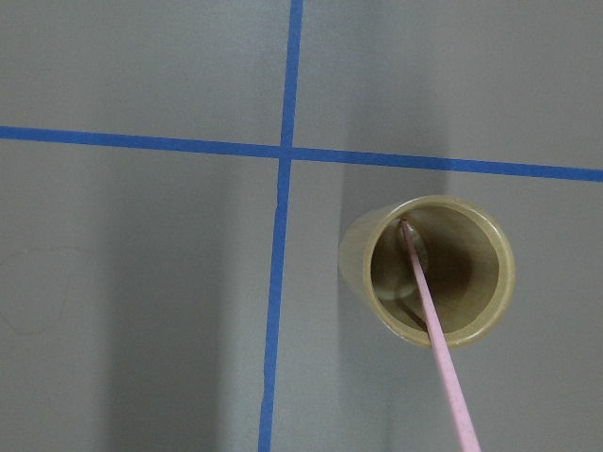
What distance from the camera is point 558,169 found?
1.191 ft

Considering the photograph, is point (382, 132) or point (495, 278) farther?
point (382, 132)

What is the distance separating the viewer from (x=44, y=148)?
35.0cm

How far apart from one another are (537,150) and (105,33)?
367 mm

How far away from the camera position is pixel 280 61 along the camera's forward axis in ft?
1.169

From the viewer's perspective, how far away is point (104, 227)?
1.153 ft

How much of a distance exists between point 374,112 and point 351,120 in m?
0.020

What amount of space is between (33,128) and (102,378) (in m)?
0.209

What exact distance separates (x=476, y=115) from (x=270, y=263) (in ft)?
0.687

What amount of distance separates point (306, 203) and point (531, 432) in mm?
267

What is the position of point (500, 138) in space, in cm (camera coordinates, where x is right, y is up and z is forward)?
(16.5, 7.1, 36.2)

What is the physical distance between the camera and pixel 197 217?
0.354 m

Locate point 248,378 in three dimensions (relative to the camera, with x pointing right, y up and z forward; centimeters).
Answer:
(-4.4, -12.5, 35.5)

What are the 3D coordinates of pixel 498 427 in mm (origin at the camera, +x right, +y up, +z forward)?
(163, -168, 361)

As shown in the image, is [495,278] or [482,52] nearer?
[495,278]

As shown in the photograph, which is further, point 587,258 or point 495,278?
point 587,258

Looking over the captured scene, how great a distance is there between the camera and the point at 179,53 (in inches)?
13.92

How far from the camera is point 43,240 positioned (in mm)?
350

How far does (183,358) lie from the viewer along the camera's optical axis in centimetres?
35.3

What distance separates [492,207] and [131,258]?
0.299m

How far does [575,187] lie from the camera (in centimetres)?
36.4
